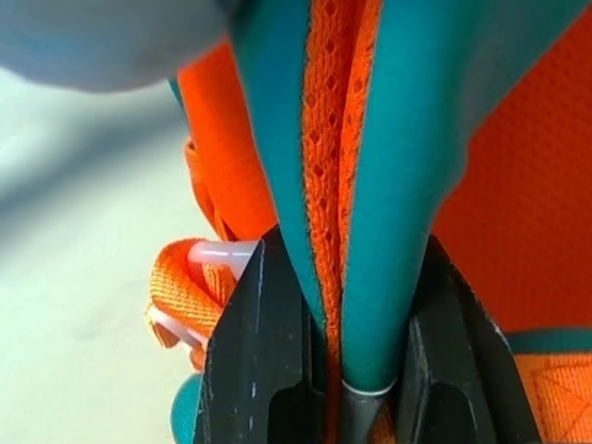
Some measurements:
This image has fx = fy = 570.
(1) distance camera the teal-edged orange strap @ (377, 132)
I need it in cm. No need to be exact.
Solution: Around 7 centimetres.
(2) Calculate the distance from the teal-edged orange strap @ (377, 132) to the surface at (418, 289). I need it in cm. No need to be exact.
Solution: Around 3 centimetres.
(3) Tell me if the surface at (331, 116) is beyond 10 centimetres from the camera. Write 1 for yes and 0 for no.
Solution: 0
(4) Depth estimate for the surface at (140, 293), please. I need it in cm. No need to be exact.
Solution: Around 32 centimetres.
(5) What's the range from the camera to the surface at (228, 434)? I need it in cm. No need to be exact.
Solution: Around 7 centimetres.
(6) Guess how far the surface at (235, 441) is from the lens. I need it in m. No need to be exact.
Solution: Around 0.07 metres.
